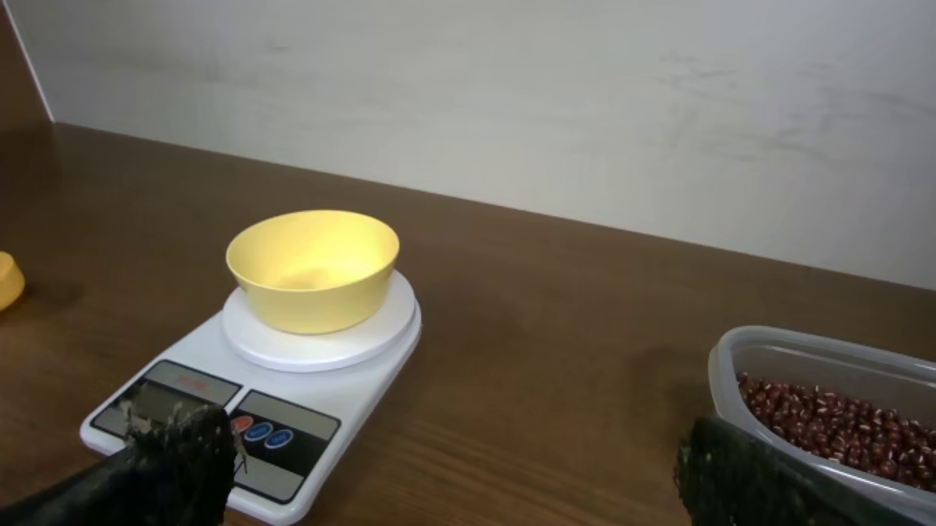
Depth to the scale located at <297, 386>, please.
Its depth is about 31 cm.
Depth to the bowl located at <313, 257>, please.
Its depth is about 39 cm.
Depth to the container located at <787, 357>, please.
Its depth is about 30 cm.
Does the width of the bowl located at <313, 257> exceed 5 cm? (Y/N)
Y
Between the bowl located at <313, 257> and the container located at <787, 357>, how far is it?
That's roughly 35 cm.
